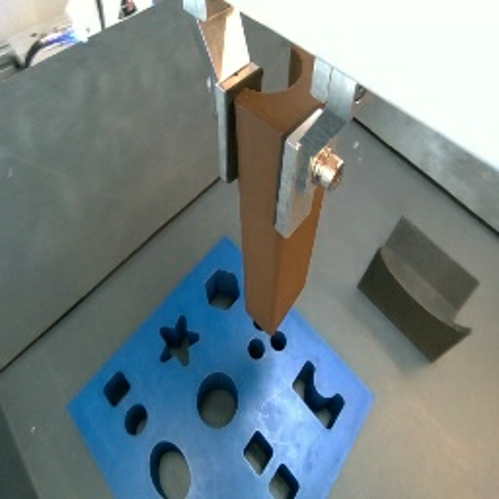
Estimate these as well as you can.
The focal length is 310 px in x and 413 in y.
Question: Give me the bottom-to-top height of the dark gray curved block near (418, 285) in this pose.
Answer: 6.6 centimeters.

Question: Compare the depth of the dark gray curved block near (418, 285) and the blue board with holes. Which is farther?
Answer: The dark gray curved block.

